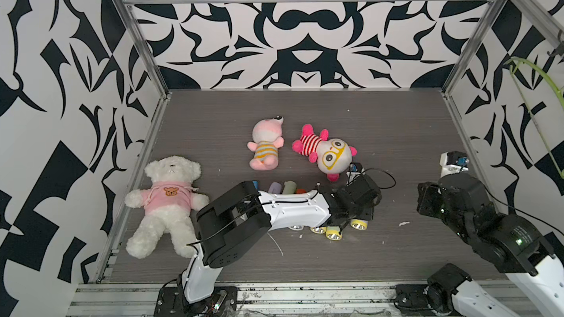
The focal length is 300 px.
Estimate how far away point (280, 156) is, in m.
1.001
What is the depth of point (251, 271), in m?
0.809
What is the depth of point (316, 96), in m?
1.234
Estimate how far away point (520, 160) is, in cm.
88.6
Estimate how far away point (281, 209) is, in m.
0.529
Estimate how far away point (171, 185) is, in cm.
86.3
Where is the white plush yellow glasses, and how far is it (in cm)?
(332, 156), 94.3 cm
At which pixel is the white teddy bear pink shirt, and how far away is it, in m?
(168, 203), 0.839 m
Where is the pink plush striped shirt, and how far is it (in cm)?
(267, 133), 100.6 cm
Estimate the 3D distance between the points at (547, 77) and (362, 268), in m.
0.683
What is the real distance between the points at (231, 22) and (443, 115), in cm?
87.9
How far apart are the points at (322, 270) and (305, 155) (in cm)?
35.0
